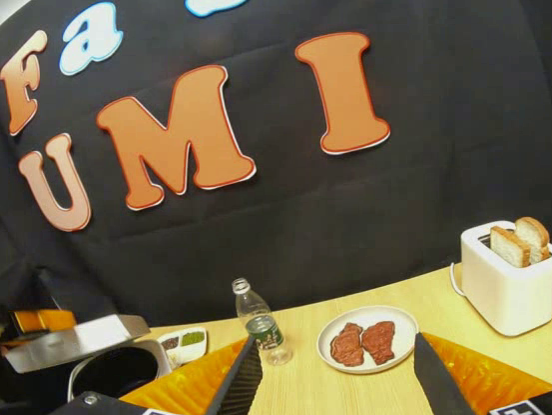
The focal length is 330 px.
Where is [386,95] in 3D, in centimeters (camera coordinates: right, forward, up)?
(23.4, 62.5, 27.7)

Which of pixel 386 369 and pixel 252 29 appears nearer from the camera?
pixel 386 369

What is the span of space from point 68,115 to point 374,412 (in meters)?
1.018

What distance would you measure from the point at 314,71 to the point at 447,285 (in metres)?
0.619

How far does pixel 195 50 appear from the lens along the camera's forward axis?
2.089 feet

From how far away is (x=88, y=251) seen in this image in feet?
2.794

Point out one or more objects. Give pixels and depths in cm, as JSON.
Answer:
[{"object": "toaster", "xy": [510, 276], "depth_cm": 36.3}, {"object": "plate", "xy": [369, 338], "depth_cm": 54.5}, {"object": "bottle", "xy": [258, 319], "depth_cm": 55.3}, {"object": "counter", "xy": [327, 412], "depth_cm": 40.9}]

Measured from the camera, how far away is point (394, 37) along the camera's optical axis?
0.578m

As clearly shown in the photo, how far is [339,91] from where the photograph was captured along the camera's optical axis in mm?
636

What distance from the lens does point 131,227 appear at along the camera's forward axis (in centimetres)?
79.9

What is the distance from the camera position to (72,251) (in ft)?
2.838

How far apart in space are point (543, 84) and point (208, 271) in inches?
41.11

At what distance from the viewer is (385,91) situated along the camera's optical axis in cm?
62.2

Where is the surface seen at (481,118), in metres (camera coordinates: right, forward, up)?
(0.471, 0.604, 0.238)

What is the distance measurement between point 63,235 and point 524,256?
1.160 m

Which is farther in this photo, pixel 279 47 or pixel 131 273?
pixel 131 273

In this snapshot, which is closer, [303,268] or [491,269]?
[491,269]

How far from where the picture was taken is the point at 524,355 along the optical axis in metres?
0.337
